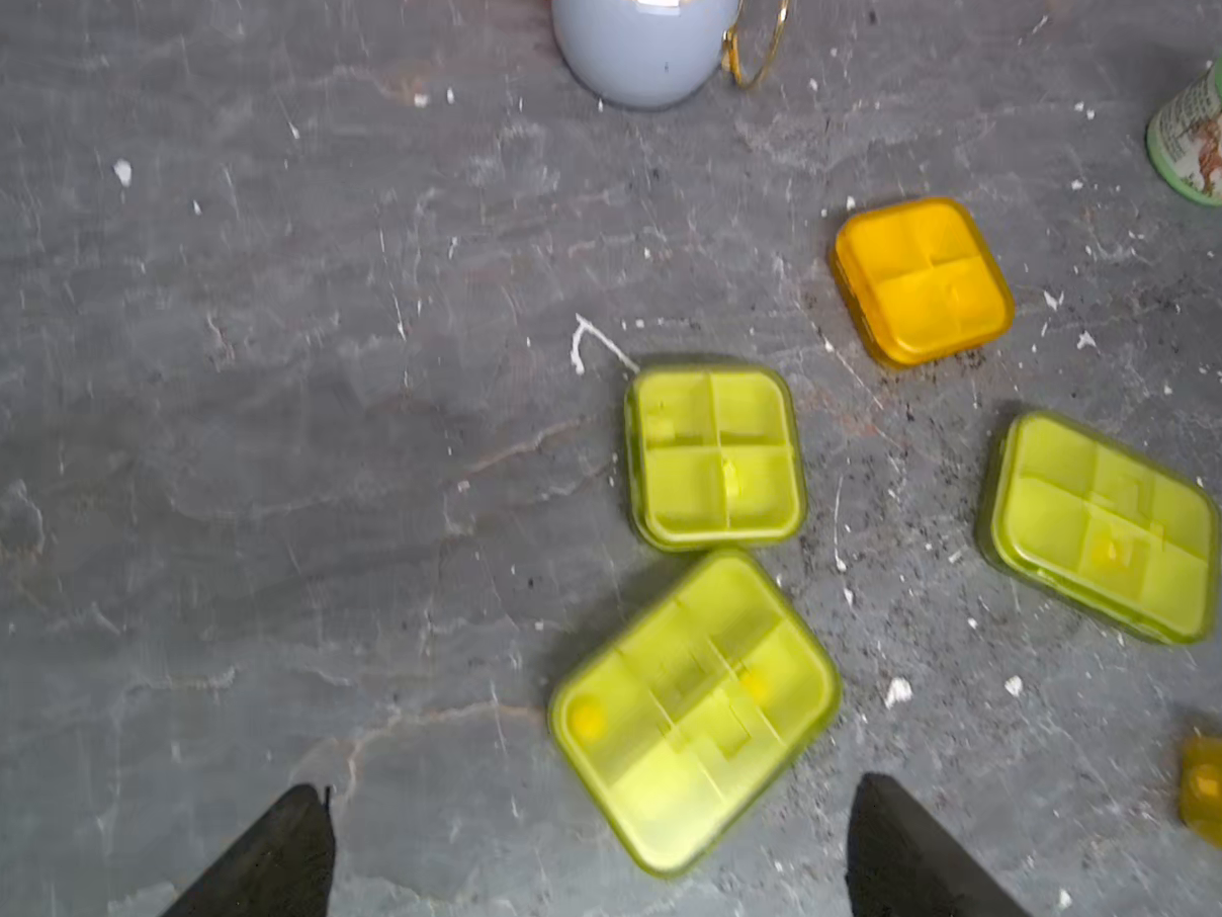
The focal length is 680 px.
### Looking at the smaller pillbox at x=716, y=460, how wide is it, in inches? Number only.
2.7

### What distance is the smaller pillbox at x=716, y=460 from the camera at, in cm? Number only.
26.2

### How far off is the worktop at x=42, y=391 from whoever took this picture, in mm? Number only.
251

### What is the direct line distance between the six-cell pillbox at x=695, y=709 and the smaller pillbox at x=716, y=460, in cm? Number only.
8.6

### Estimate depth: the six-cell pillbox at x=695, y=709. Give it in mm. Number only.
232

